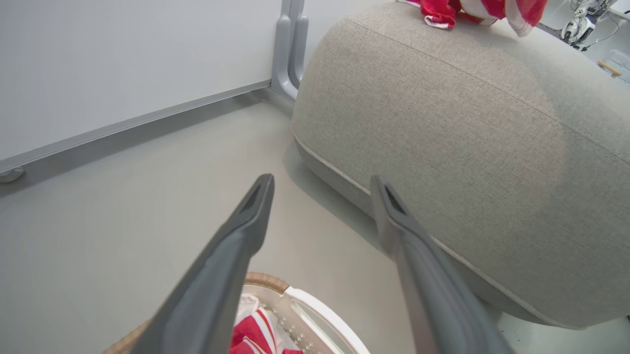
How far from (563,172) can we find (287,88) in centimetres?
58.2

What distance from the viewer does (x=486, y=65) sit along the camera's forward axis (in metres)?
0.28

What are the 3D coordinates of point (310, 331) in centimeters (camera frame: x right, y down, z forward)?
(-0.4, 15.7, 22.7)

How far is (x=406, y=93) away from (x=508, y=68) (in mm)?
120

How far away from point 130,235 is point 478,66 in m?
0.54

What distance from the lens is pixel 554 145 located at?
0.24 metres

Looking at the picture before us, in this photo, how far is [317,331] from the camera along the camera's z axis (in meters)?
0.22

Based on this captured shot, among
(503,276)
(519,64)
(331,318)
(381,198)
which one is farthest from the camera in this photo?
(503,276)

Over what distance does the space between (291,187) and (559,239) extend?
41.6 centimetres

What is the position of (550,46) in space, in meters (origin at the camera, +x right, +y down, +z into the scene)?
(0.322, -0.167, 0.311)

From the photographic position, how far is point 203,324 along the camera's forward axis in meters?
0.05

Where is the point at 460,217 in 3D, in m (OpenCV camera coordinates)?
(0.195, 0.066, 0.317)

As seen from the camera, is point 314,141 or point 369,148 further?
point 314,141

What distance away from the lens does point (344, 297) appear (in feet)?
1.25

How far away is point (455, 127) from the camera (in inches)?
11.04

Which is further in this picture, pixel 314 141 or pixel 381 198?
pixel 314 141

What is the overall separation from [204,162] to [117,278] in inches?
9.76

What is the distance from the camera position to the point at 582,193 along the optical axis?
0.781 feet

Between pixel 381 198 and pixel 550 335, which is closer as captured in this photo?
pixel 381 198

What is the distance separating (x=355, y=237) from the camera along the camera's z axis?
1.530ft

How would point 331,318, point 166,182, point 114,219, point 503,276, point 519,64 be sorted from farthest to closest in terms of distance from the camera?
1. point 166,182
2. point 114,219
3. point 503,276
4. point 519,64
5. point 331,318

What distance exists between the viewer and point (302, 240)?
43.2 cm

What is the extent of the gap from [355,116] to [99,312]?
42.8cm
